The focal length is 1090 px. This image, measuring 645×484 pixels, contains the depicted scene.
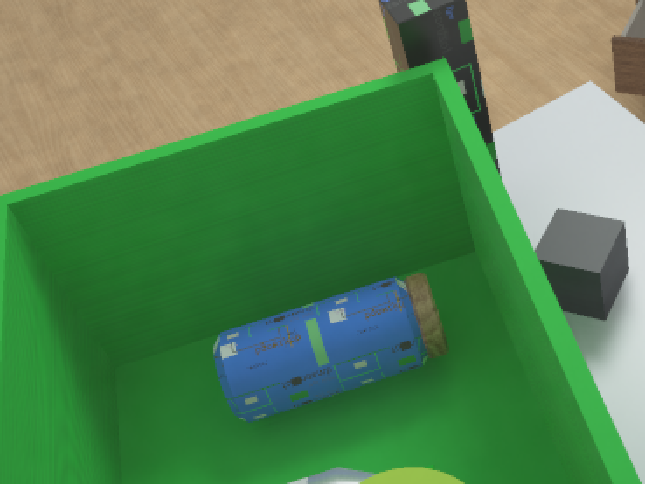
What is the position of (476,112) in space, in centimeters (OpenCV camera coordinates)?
(10.7, -9.0, 75.6)

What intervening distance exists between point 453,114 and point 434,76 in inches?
1.69

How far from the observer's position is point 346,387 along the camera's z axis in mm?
722

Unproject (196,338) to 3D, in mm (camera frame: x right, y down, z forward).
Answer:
(-91, 70, 817)

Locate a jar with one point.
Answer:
[329, 346]

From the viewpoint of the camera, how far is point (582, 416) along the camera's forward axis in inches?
19.21

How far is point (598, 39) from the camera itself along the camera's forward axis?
2151 millimetres

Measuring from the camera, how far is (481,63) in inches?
86.30

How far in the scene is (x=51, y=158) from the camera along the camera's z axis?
2.335m

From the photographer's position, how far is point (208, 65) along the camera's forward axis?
2431 mm

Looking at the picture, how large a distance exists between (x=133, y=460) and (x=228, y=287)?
5.26 inches

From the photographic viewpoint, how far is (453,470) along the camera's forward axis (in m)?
0.680

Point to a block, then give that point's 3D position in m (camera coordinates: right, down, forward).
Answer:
(584,261), at (0.174, 0.013, 0.712)

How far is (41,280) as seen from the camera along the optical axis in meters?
0.724
